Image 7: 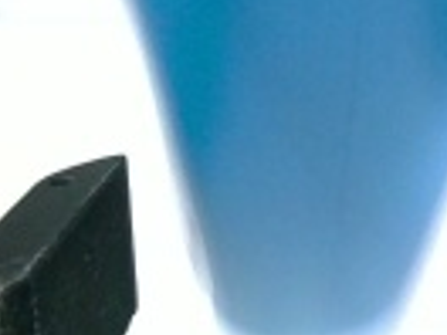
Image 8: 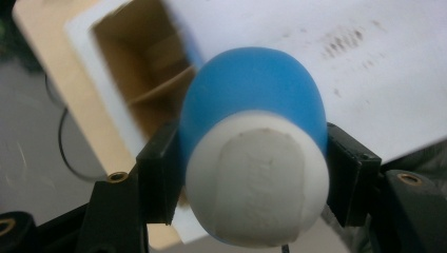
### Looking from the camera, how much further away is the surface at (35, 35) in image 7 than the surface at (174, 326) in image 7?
7.7cm

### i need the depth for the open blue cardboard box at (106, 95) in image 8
45.1cm

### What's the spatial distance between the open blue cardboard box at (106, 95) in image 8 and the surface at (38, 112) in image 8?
98.1cm

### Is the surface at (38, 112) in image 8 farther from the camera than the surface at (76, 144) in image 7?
Yes

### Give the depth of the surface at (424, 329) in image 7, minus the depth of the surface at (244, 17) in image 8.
-13.4cm

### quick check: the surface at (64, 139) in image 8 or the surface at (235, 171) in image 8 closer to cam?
The surface at (235, 171) in image 8

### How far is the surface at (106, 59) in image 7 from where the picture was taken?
34.9cm

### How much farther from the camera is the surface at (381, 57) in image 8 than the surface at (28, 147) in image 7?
6.5cm

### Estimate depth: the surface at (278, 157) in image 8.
6.3cm

